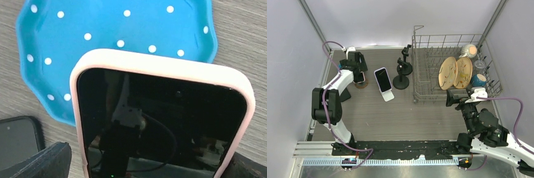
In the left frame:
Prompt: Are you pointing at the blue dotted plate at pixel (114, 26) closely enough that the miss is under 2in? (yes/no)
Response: yes

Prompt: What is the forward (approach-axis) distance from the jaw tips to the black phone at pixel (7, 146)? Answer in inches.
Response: about 2.2in

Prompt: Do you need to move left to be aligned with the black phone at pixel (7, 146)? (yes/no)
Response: yes

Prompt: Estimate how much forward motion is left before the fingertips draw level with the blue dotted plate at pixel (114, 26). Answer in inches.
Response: about 5.9in

